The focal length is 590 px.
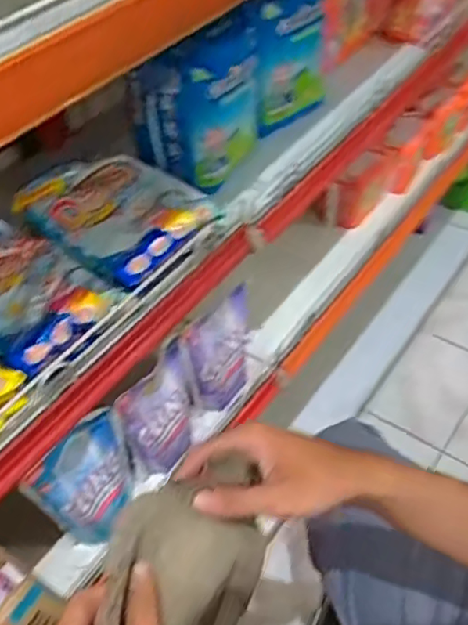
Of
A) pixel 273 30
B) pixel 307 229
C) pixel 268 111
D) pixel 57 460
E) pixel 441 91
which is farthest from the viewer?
pixel 441 91

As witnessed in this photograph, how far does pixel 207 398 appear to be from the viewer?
2.652ft

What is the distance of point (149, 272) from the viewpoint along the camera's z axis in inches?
25.22

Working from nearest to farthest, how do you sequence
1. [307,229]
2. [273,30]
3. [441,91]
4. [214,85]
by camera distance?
1. [214,85]
2. [273,30]
3. [307,229]
4. [441,91]

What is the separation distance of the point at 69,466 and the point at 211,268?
0.921ft

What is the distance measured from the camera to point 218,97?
27.71 inches

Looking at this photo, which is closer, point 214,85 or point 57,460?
point 57,460

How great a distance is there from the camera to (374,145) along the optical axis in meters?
1.126

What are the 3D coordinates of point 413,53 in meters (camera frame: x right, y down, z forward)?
(0.317, -0.452, 1.097)

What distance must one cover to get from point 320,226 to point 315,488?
0.831m

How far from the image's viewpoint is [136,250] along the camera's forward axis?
0.649 meters

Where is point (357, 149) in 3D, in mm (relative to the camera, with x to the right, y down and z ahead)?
(219, -286, 1085)

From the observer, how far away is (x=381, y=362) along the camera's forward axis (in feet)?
5.727

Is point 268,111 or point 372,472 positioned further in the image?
point 268,111

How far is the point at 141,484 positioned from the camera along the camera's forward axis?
76.5 centimetres

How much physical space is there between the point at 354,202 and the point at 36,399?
747 mm

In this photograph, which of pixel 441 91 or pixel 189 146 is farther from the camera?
pixel 441 91

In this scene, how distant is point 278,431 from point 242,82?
448 mm

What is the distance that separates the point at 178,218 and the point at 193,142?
117 millimetres

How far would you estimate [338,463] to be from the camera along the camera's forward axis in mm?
426

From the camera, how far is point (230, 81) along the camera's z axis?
2.284 ft

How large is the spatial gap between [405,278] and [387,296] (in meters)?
0.067

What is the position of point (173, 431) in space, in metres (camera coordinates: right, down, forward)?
(-0.077, 0.150, 0.732)
